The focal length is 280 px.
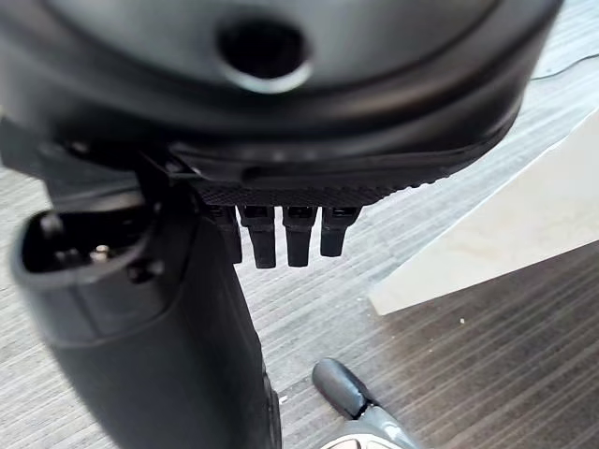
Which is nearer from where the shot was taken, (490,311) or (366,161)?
(366,161)

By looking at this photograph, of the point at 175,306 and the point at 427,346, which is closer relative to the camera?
the point at 175,306

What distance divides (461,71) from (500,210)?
24.4cm

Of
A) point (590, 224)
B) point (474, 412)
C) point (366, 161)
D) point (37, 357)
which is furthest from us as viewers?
point (37, 357)

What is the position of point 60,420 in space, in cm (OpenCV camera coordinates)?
(-54.5, 42.7, 63.6)

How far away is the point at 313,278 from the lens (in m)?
0.669

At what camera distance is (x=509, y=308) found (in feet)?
1.988

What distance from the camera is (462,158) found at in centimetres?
6.3

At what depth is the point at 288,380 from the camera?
61.5cm

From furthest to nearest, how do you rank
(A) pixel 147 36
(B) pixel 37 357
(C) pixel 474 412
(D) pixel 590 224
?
(B) pixel 37 357
(C) pixel 474 412
(D) pixel 590 224
(A) pixel 147 36

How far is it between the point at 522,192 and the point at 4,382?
1092 millimetres

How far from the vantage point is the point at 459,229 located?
0.298m

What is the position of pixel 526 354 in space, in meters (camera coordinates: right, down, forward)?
(0.470, 0.247, 0.579)

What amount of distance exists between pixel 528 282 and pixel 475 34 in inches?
29.86

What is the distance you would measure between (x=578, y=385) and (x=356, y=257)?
50.6 cm

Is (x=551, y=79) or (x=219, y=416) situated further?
(x=551, y=79)

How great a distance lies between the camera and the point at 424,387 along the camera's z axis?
1.911 ft

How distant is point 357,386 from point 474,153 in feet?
1.936

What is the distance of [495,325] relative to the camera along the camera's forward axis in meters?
0.599

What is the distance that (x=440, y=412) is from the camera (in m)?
0.568

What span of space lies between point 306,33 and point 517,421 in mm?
775

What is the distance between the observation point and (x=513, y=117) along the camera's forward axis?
0.064 m

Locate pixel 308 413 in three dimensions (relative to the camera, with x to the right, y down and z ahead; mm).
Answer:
(21, 378, 594)
